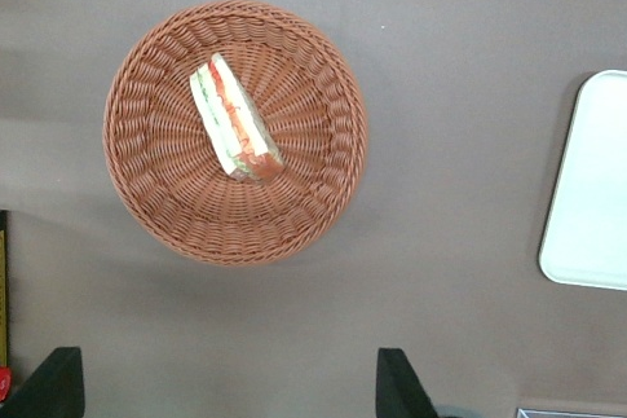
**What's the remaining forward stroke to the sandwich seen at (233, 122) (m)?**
About 0.357 m.

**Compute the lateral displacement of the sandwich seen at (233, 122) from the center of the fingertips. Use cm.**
Around 2.4 cm left.

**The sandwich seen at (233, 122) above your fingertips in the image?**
Yes.

